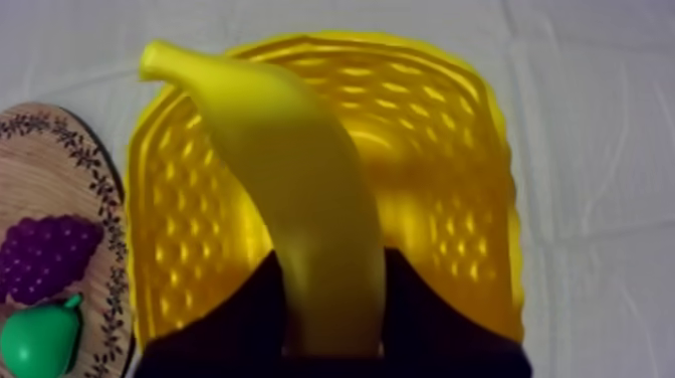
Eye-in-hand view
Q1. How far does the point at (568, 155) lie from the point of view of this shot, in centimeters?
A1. The camera is 27.9 centimeters from the point at (568, 155).

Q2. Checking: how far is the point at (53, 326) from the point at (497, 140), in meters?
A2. They're about 0.331 meters apart.

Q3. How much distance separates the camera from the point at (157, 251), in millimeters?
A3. 184 millimeters.

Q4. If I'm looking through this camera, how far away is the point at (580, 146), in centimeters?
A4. Roughly 28.0 centimeters from the viewpoint.

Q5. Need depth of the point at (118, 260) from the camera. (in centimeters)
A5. Somewhere near 25.4 centimeters.

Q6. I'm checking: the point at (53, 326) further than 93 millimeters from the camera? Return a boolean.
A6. true

